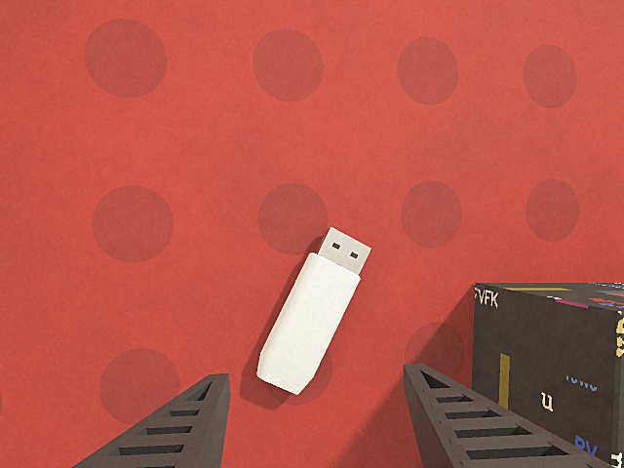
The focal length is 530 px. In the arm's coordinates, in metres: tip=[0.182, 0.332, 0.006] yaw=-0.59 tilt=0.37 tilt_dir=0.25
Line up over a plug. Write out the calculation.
Plug: pixel (312, 312)
Where the gripper would land: (278, 338)
Gap right in the picture: about 0.010 m
Gap up in the picture: about 0.007 m
Picture right, in the arm's axes = (cos(yaw), sin(yaw)) = (cos(-0.59), sin(-0.59)) = (0.831, -0.556)
Picture up, in the arm's axes = (-sin(yaw), cos(yaw)) = (0.556, 0.831)
Move = gap right * picture right + gap up * picture up = 0.010 * (0.831, -0.556) + 0.007 * (0.556, 0.831) = (0.012, 0.000) m
Target = tip + move = (0.182, 0.332) + (0.012, 0.000) = (0.194, 0.332) m
Distance to move = sqrt(0.012^2 + 0.000^2) = 0.012 m
Lined up before the move (within 0.02 m)? 0.012 < 0.02, so yes
